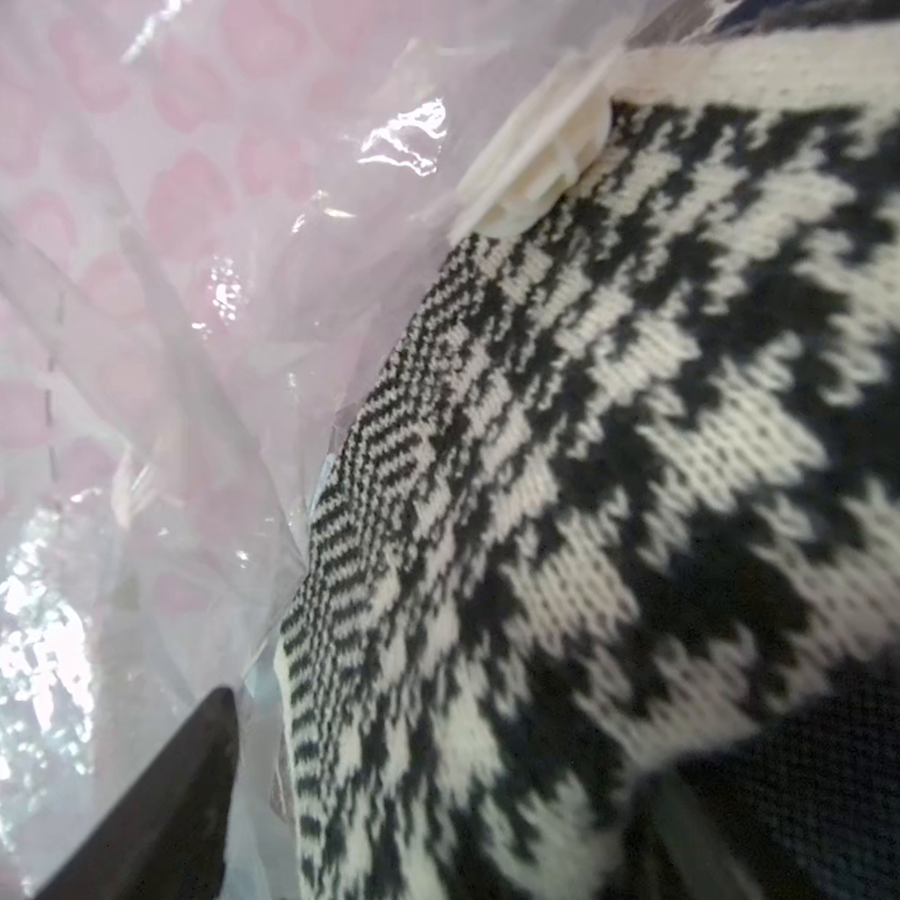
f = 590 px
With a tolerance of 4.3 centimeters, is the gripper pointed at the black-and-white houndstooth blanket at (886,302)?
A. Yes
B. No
B
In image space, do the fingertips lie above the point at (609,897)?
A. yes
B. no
A
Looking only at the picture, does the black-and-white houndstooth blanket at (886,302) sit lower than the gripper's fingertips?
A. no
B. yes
A
